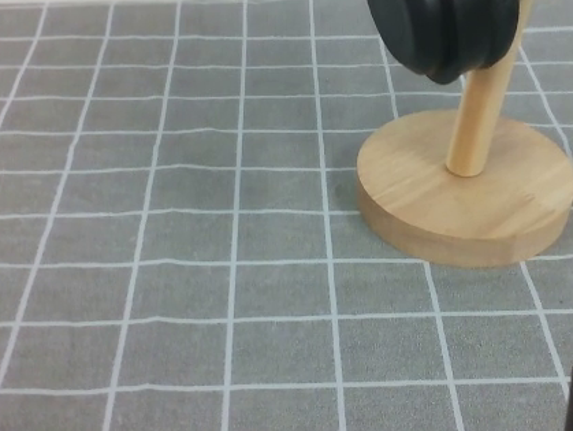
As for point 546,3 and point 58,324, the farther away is point 546,3.
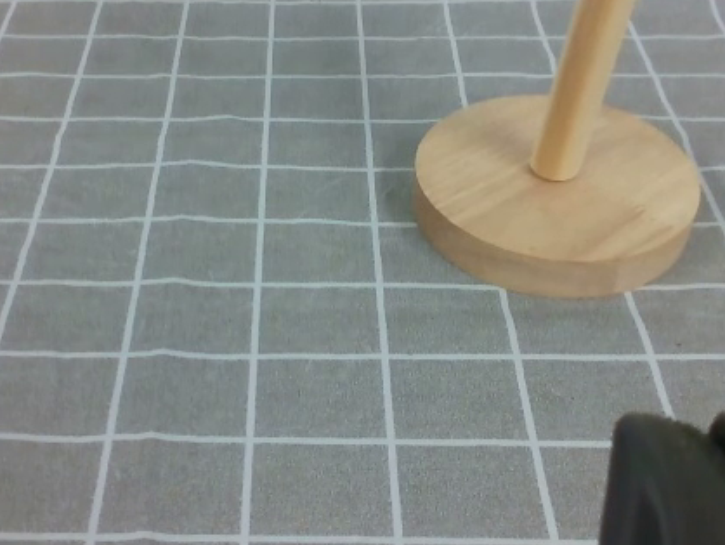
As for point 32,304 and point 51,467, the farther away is point 32,304.
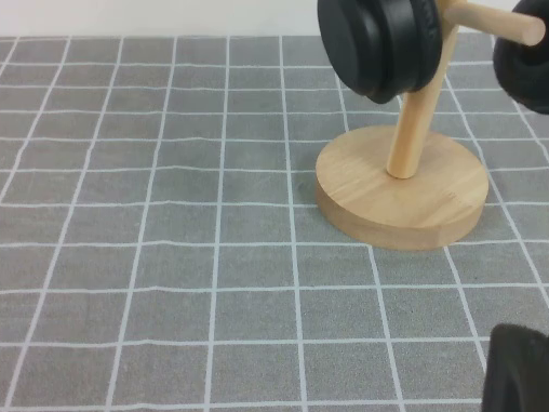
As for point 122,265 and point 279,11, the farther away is point 279,11.
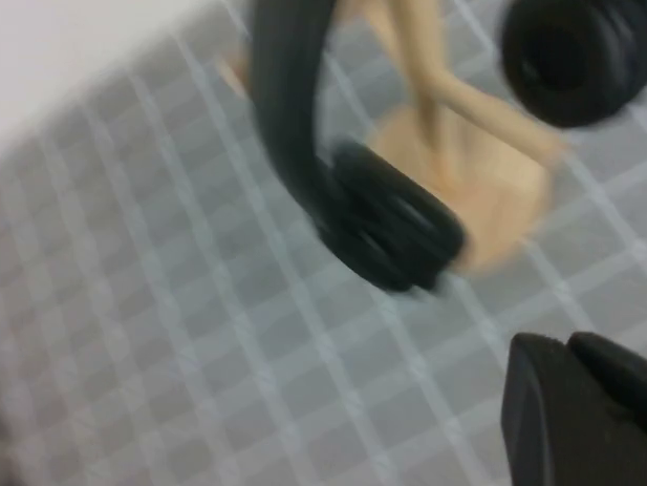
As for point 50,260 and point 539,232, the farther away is point 50,260.
